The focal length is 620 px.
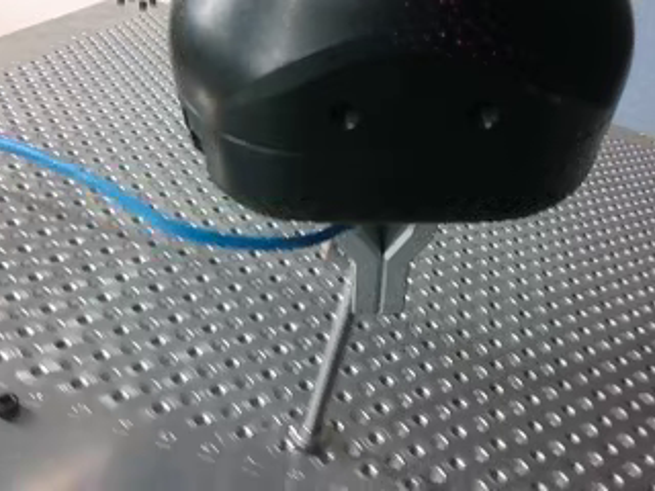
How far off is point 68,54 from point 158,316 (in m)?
0.406

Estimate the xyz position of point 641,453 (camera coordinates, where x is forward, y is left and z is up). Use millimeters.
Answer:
(324, -164, -109)

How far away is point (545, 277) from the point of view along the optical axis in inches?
17.89

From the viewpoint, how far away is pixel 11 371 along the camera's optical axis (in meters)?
0.285

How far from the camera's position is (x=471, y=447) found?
30.4 centimetres

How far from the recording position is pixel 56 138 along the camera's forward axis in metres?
0.480

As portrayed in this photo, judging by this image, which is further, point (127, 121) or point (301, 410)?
point (127, 121)

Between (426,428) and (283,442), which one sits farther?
(426,428)

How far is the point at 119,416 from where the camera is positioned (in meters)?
0.276

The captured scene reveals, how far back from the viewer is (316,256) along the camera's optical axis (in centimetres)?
42.0

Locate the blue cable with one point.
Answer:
(123, 199)

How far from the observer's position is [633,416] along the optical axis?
34.6 cm

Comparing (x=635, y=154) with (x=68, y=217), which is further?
(x=635, y=154)

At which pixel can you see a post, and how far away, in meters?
(330,373), 0.263 meters

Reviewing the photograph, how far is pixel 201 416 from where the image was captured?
0.286 metres

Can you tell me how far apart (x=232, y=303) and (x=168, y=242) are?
6.8 centimetres

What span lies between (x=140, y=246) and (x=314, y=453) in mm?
178

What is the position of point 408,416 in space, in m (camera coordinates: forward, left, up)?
(0.312, -0.041, -0.086)

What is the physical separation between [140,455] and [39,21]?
1.984 ft
